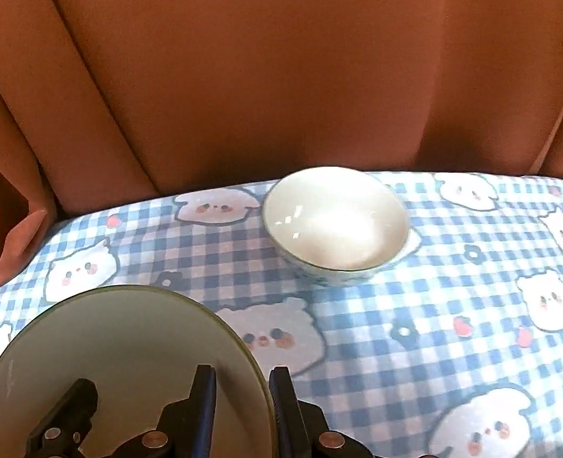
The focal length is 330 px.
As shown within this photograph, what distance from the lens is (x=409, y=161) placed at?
420 millimetres

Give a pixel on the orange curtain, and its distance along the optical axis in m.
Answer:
(243,61), 0.296 m

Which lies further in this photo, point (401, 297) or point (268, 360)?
point (401, 297)

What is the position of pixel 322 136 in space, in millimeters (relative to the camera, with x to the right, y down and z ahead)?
(49, -111, 381)

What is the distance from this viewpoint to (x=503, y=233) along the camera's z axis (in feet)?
1.18

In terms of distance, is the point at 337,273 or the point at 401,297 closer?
the point at 337,273

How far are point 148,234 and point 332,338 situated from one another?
23.6cm

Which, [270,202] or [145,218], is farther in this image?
[145,218]

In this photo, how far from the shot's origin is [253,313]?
0.947 feet

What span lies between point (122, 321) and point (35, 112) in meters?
0.28

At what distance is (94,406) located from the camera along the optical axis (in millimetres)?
114

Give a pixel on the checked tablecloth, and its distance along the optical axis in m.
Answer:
[457,356], 0.252 m

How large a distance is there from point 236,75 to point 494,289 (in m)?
0.34

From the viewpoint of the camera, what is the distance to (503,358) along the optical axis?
24.6 cm

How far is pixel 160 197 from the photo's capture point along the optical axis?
0.42 metres

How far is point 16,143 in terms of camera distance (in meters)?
0.26

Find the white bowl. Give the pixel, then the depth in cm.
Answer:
(337, 219), 32.2 cm

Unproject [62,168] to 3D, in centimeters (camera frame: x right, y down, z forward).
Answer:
(-25.0, -8.3, 32.1)

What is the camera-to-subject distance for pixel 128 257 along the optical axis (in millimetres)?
340

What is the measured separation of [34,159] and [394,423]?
17.42 inches
